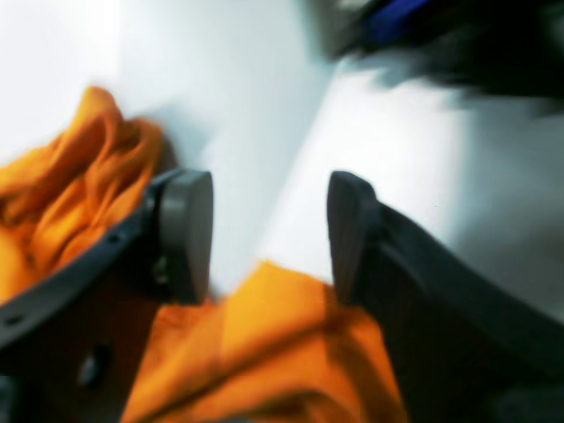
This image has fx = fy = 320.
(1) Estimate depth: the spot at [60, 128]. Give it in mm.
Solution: It's 276mm away.
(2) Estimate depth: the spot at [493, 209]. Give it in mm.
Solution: It's 194mm away.
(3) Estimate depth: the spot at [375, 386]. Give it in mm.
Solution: It's 168mm away.
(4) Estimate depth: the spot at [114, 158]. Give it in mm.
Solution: It's 228mm away.
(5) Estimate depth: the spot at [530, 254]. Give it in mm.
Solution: It's 184mm away.
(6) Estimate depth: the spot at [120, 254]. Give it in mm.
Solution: It's 72mm away.
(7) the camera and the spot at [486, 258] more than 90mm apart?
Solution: yes
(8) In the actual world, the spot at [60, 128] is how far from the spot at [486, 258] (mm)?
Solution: My estimate is 340mm.
